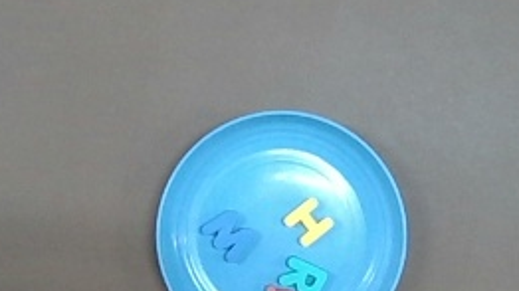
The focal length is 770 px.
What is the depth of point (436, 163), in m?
0.615
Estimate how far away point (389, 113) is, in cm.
61.6
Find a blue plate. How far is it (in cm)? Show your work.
Pixel: (280, 208)
Endpoints: (157, 235), (405, 235)
Span in the image = 405 - 157 = 248 px
Actual span ≈ 19.4 cm
Depth = focal length * actual span / span in the image = 770 * 19.4 / 248 = 60.2 cm
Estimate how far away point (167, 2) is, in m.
0.622
